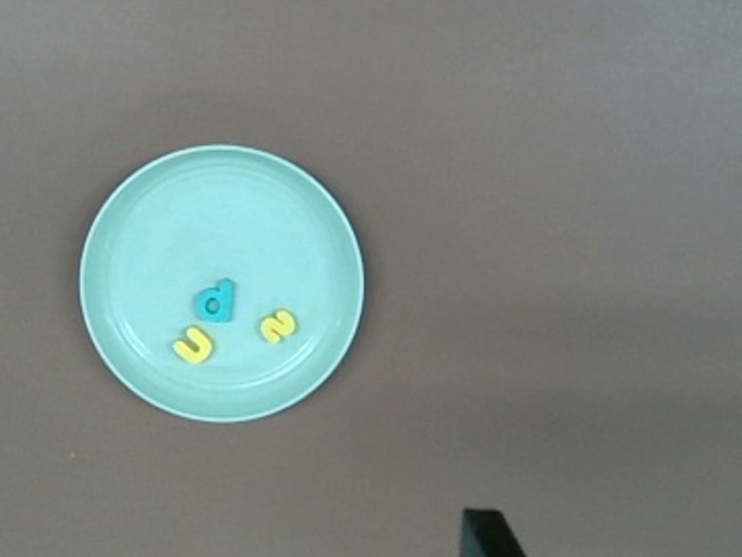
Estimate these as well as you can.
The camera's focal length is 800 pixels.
Relative to the TCP, is the green plate at (126, 235) off to the right?
1. Yes
2. No
Answer:
2.
